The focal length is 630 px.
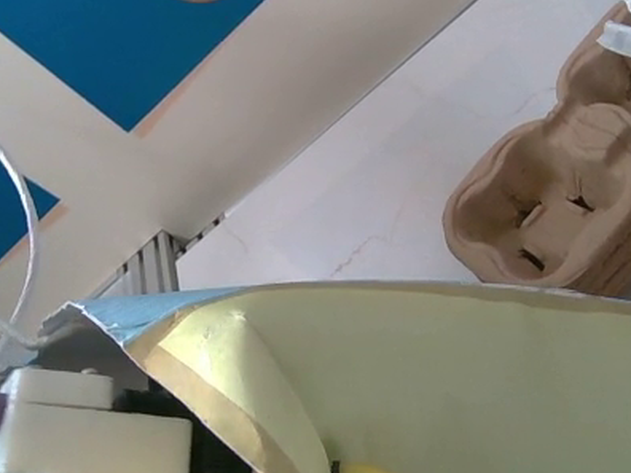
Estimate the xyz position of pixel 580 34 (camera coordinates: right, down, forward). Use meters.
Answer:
(0.231, -0.176, 0.549)

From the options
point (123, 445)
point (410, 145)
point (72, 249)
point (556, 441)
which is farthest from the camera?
point (72, 249)

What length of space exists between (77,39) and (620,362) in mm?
652

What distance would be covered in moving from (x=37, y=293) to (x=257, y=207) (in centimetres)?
35.3

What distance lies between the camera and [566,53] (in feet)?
1.799

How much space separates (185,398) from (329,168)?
602 millimetres

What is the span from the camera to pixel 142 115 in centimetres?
73.9

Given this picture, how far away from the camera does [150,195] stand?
31.77 inches

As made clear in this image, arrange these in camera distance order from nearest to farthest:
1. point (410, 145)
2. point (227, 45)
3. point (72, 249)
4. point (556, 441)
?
point (556, 441) → point (410, 145) → point (227, 45) → point (72, 249)

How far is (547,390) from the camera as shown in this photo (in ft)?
0.458

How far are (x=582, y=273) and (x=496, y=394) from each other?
0.226 meters

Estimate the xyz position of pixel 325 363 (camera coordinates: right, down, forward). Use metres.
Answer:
(0.002, 0.022, 0.109)

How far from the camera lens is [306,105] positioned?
79.2 centimetres

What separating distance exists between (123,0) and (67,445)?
25.56 inches

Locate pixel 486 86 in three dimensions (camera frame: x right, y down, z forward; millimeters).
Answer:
(160, -139, 590)

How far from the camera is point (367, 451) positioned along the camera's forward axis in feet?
0.347

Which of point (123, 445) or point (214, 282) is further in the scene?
point (214, 282)

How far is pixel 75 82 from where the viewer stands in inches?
27.39

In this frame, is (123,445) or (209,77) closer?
(123,445)

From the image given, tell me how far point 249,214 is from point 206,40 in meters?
0.198

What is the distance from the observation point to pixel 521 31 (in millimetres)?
603

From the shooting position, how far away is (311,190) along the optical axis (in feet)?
2.227
